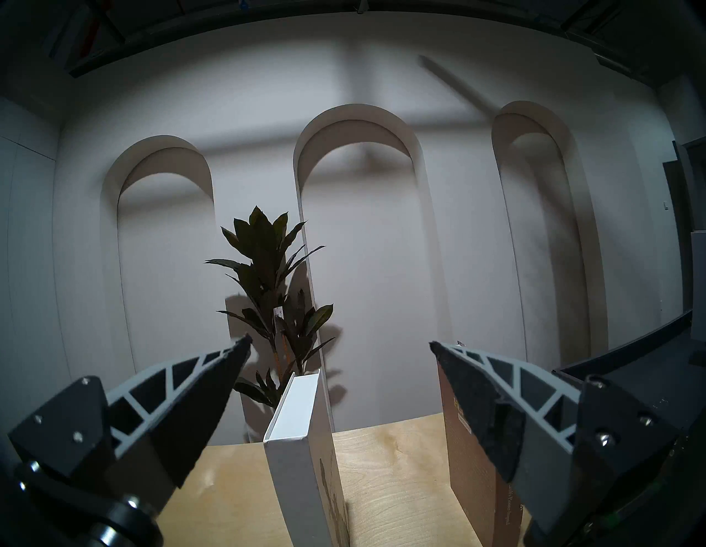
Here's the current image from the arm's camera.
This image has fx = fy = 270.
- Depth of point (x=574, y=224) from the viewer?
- 1.850 meters or so.
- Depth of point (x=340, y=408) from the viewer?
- 1.714 meters or so.
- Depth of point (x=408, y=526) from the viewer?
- 0.349 meters or so.
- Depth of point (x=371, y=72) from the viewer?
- 1.598 meters or so.
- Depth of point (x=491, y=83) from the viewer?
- 1.652 meters or so.
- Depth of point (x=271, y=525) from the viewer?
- 0.376 meters or so.
